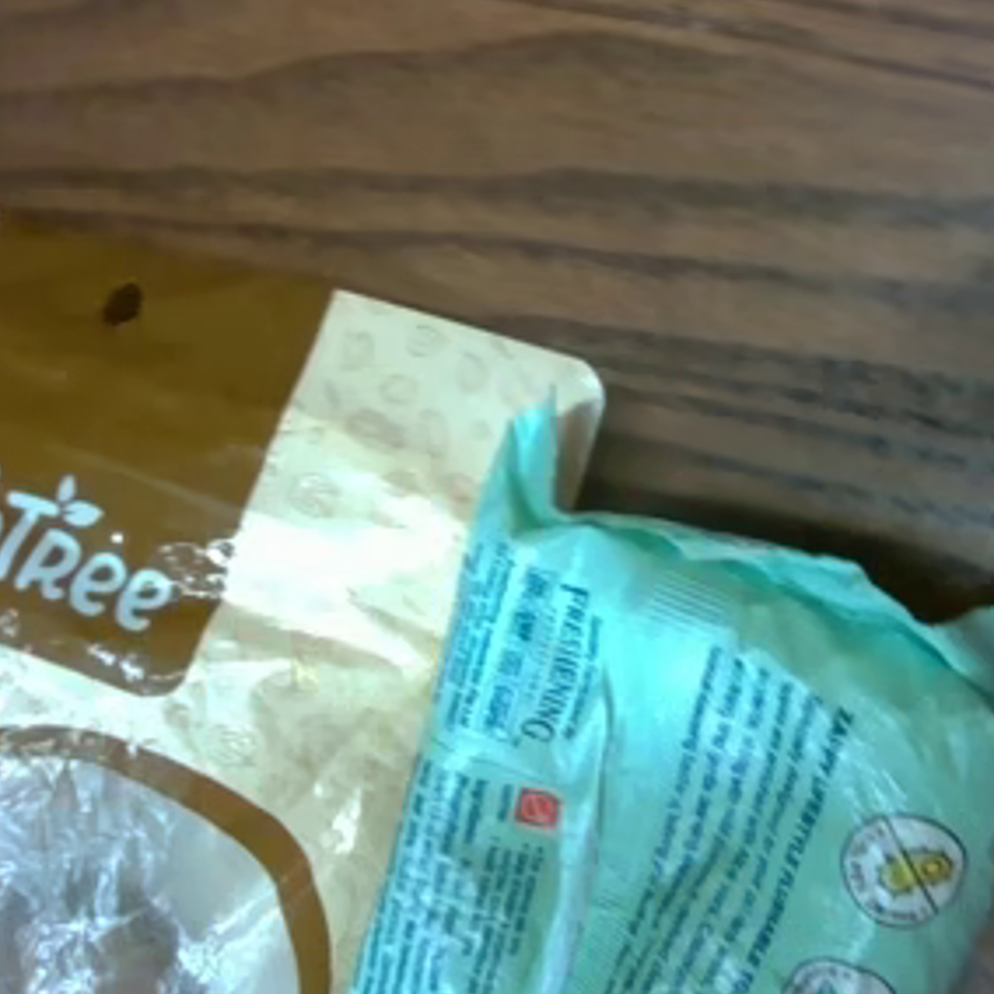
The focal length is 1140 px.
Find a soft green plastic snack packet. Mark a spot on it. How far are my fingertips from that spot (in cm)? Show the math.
Where the fingertips would meet: pixel (530, 954), depth: about 9.5 cm
Soft green plastic snack packet: pixel (740, 757), depth: about 12.6 cm
Forward = object depth - fingertip depth = 12.6 - 9.5 = 3.1 cm
Right of the fingertips: about 2.3 cm
Down from the fingertips: about -1.0 cm
Distance = sqrt(forward^2 + right^2 + down^2) = sqrt(3.1^2 + 2.3^2 + (-1.0)^2) = 4.0 cm
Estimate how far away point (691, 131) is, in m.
0.152
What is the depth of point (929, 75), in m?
0.138
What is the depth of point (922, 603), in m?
0.142
